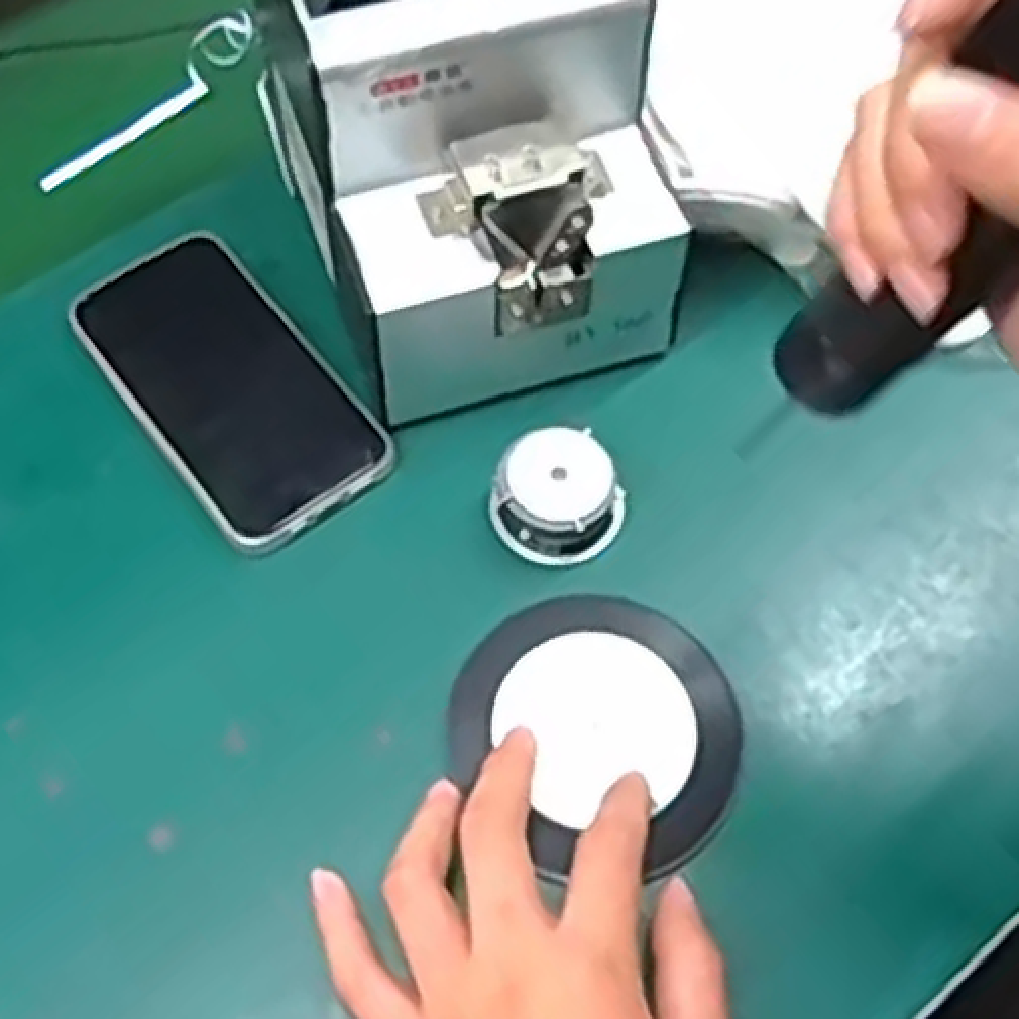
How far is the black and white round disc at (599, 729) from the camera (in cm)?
45.8
